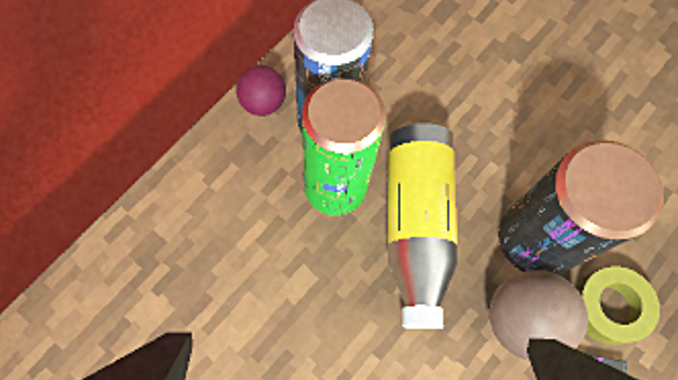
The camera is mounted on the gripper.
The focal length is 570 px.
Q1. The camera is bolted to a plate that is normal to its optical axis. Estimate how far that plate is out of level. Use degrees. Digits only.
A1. 21

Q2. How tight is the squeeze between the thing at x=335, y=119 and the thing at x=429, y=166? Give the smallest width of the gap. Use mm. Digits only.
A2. 15

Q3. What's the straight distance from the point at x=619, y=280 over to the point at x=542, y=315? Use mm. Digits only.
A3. 99

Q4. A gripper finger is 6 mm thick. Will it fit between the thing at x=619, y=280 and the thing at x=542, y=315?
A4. Yes.

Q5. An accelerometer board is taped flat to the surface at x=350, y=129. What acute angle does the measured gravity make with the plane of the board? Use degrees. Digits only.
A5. 90

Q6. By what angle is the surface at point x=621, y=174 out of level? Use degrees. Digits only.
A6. 0

